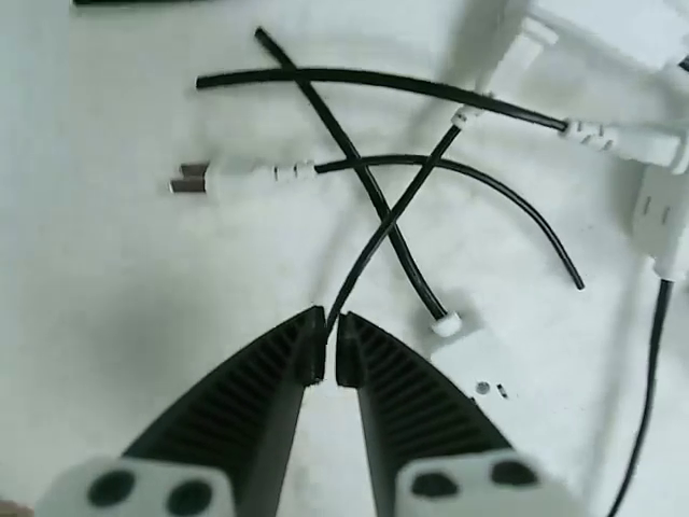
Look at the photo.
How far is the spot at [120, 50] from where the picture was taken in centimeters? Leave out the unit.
18.6

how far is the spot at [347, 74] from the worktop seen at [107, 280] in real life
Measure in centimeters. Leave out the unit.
13.4

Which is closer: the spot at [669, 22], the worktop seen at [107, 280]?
spot at [669, 22]

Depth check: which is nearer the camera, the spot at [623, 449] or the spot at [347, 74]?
spot at [347, 74]

